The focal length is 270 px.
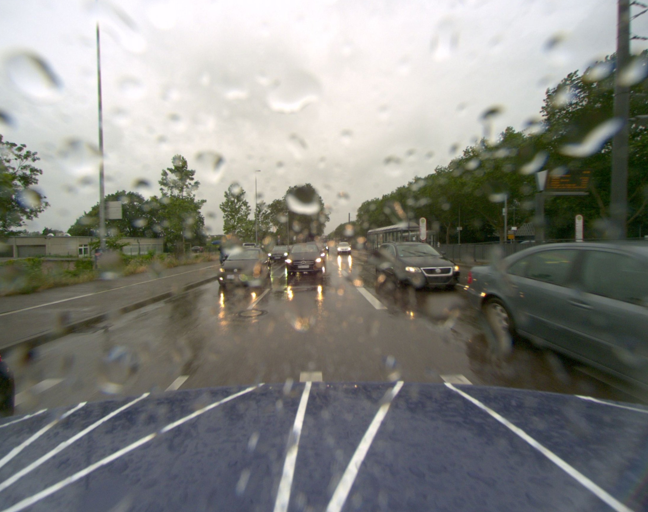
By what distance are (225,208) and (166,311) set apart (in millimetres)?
27131

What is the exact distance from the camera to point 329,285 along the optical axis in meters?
10.6

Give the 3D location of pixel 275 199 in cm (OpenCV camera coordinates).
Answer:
(-1323, -1535, 7272)

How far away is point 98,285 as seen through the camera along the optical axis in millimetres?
9924

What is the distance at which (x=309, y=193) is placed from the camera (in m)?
73.1

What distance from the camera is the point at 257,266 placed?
9.95 m

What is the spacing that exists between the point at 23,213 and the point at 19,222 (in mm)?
4914

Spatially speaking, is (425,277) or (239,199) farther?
(239,199)

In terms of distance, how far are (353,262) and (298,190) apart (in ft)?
197

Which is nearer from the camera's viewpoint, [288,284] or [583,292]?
[583,292]

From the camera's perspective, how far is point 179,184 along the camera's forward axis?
1977 cm

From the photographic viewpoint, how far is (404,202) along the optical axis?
7629 centimetres

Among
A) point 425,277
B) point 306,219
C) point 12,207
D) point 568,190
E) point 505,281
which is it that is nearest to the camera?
point 505,281

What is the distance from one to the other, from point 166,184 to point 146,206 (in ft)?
203

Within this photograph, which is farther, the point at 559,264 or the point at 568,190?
the point at 568,190

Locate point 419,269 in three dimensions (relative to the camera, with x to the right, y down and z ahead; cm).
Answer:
(269, 39, 791)

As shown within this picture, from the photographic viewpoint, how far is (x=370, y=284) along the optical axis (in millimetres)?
10421

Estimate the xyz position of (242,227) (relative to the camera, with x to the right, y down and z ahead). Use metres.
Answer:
(-9.78, -3.35, 31.46)

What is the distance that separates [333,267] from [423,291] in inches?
399

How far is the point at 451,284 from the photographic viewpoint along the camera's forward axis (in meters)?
7.70

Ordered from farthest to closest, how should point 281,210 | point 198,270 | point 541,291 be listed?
1. point 281,210
2. point 198,270
3. point 541,291

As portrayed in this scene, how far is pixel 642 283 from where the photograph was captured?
249 centimetres

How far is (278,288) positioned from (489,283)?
23.4ft
